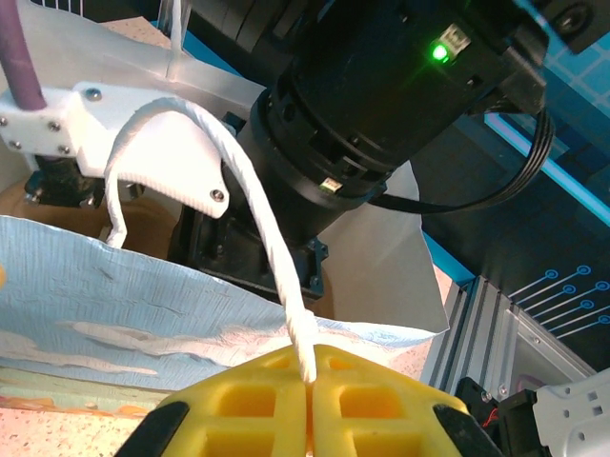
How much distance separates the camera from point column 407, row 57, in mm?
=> approx. 99 millimetres
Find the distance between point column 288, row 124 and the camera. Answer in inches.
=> approx. 4.9 inches
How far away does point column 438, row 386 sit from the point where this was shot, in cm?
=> approx. 48.0 centimetres
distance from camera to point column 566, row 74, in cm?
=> approx. 45.0 centimetres
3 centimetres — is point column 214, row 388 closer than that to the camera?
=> nope
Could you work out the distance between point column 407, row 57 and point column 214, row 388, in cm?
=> approx. 9.2 centimetres
